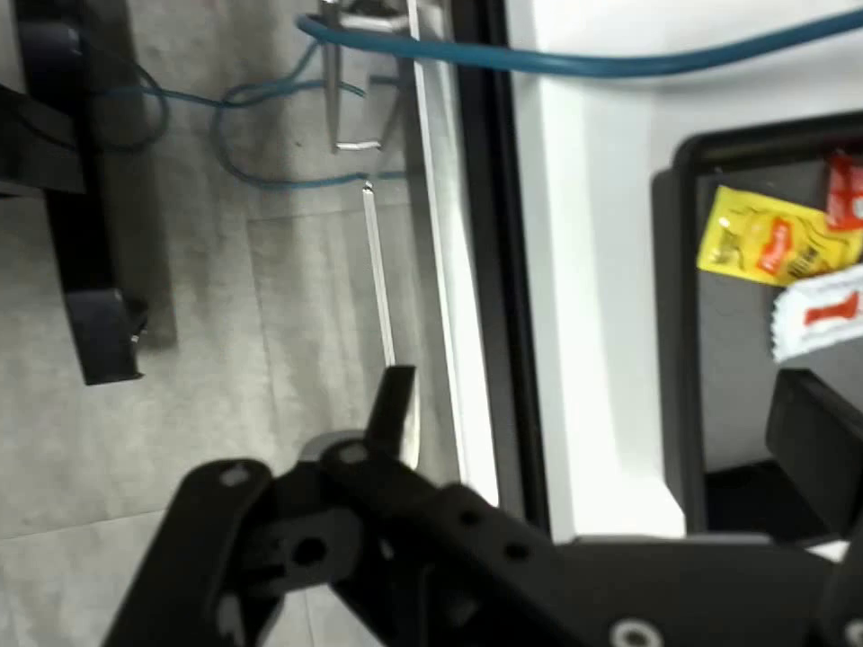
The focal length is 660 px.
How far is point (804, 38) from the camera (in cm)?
27.6
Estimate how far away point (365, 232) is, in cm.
115.1
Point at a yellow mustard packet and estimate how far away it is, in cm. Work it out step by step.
Pixel: (773, 245)
Edge pixels: (772, 284), (792, 203)
Size in the image = √((792 − 772)² + (284 − 203)²) = 83 px
Real size ≈ 3.6 cm
Distance = focal length × real size ÷ size in the image = 660 × 3.6 ÷ 83 = 28.6 cm
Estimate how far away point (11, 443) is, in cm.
107.5
